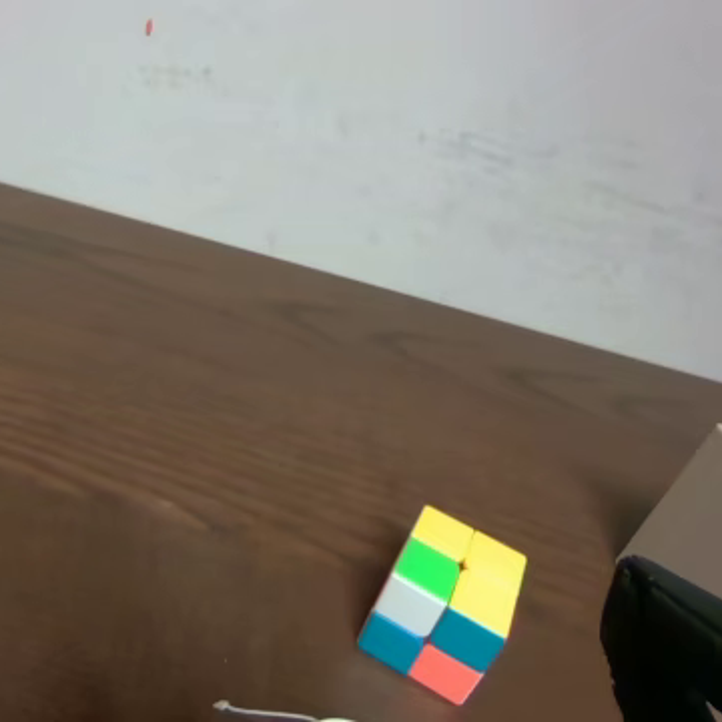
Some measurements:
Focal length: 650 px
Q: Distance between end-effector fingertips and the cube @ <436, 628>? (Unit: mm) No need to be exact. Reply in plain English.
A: I'd put it at 190 mm.
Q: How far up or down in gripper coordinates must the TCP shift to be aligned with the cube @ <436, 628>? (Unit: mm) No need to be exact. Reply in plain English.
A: It's 138 mm down in the gripper's frame.
